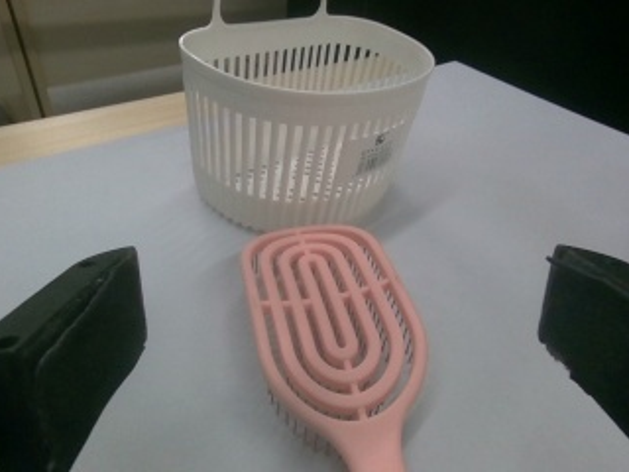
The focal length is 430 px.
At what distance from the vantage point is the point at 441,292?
264mm

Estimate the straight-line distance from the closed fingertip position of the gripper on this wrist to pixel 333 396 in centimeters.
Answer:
7.9

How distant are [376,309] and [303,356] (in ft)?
0.136

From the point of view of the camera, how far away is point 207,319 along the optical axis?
0.223 meters

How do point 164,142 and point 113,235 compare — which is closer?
point 113,235

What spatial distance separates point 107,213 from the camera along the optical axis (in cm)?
27.0

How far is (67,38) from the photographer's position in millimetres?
1223

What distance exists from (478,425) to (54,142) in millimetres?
375

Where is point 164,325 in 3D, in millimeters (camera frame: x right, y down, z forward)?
(-77, 46, 216)

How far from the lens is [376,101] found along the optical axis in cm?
22.4

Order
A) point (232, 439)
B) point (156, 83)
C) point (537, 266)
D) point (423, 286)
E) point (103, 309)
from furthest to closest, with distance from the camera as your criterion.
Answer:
point (156, 83)
point (537, 266)
point (423, 286)
point (232, 439)
point (103, 309)

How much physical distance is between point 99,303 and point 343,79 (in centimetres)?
30.7

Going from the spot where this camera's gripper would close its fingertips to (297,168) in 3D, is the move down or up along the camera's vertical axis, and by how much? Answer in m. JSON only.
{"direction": "up", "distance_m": 0.045}

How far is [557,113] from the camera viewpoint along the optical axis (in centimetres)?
50.3

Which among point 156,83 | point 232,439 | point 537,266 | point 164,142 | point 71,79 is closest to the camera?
point 232,439

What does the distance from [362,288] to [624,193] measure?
0.316 m

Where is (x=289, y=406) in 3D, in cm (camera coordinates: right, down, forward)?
(-1.0, 6.6, 16.4)

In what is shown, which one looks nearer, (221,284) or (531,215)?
(221,284)

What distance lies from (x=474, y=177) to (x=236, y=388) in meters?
0.273

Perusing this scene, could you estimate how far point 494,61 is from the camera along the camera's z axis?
1076 millimetres

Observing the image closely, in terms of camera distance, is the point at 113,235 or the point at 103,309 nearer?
the point at 103,309

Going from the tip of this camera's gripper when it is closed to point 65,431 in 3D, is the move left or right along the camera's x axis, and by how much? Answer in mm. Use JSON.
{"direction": "left", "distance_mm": 43}

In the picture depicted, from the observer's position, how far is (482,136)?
429 millimetres

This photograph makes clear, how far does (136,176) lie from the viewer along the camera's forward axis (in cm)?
30.3

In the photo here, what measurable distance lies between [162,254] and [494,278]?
0.687 ft

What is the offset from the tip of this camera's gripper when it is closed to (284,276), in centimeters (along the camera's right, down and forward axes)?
(-2.0, 1.2, 9.3)

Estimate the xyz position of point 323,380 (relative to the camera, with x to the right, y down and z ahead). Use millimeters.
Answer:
(3, 59, 175)
